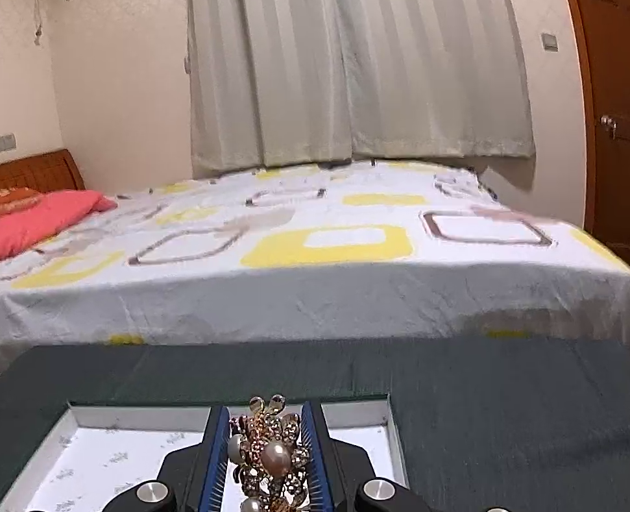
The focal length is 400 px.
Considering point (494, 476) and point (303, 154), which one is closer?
point (494, 476)

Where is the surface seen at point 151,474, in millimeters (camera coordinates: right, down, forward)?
(-137, 184, 280)

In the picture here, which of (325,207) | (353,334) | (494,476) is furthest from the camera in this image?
(325,207)

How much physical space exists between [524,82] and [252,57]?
128.6 cm

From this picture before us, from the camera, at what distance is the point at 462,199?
0.960m

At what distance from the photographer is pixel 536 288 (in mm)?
480

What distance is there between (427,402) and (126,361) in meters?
0.408

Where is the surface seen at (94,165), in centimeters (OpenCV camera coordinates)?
(-126.5, -57.9, 204.6)

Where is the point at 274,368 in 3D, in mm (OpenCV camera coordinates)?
(-48, 133, 457)

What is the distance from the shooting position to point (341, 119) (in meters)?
1.761

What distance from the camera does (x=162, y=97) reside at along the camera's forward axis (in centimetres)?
189.8

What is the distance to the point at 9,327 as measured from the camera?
24.82 inches

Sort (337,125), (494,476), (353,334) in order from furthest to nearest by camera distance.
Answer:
1. (337,125)
2. (353,334)
3. (494,476)

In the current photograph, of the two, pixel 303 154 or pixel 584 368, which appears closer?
pixel 584 368

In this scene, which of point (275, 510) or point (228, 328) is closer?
point (275, 510)

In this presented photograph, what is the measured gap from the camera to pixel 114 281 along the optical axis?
0.610 meters

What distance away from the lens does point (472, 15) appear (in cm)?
152.0

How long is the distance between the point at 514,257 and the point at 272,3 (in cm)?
169.7

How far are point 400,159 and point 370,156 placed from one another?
143 mm

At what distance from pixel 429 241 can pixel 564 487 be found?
1.374ft

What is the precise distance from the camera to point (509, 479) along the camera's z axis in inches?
9.75

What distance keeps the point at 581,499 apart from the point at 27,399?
2.032 ft

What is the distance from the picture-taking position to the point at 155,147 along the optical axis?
198.4cm
